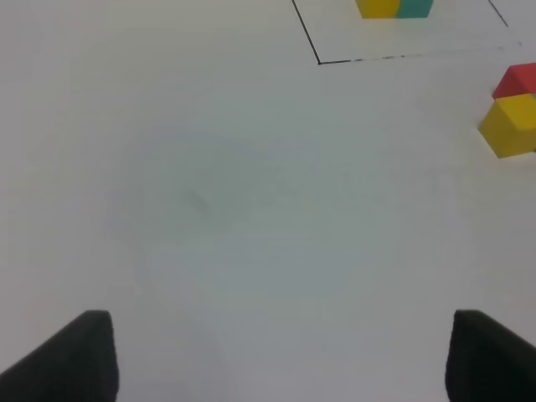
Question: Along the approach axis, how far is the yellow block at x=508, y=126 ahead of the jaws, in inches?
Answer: 12.9 inches

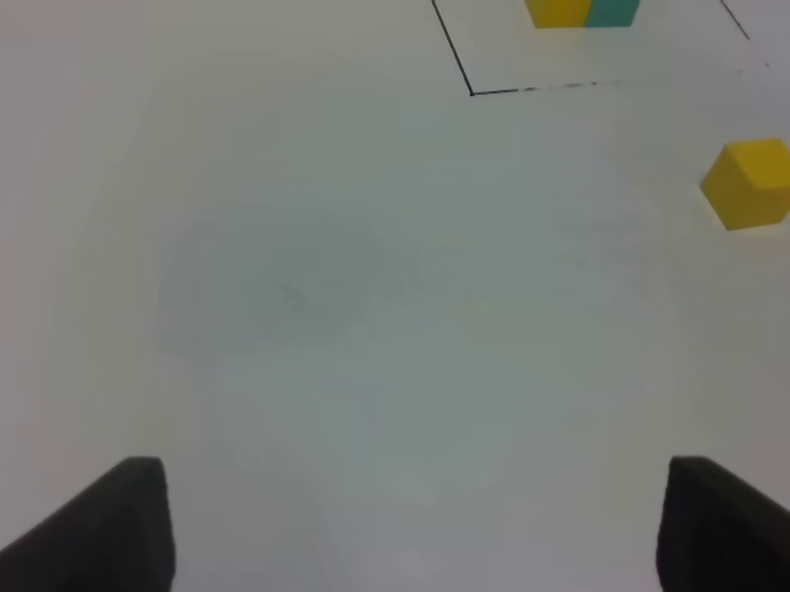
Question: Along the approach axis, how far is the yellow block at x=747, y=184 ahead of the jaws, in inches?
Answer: 12.9 inches

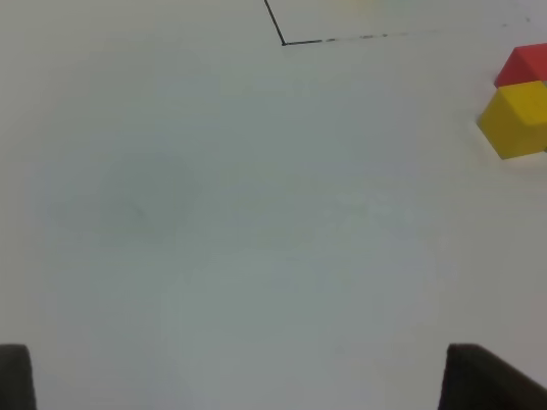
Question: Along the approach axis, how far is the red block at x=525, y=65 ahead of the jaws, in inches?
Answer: 14.5 inches

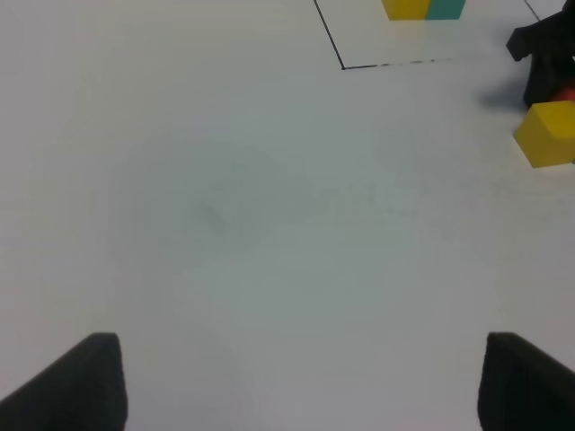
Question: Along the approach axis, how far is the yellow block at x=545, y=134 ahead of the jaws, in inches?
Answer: 12.9 inches

